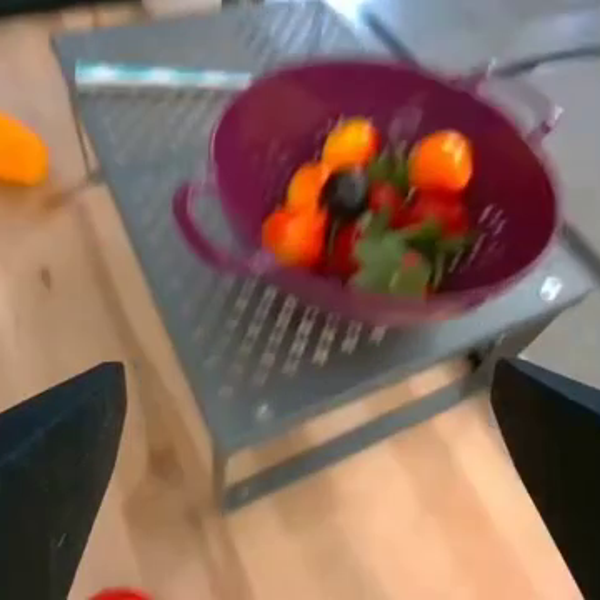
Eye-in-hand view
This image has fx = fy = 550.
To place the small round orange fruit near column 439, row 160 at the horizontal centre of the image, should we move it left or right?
Left
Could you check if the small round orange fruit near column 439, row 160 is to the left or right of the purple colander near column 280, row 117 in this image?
Right
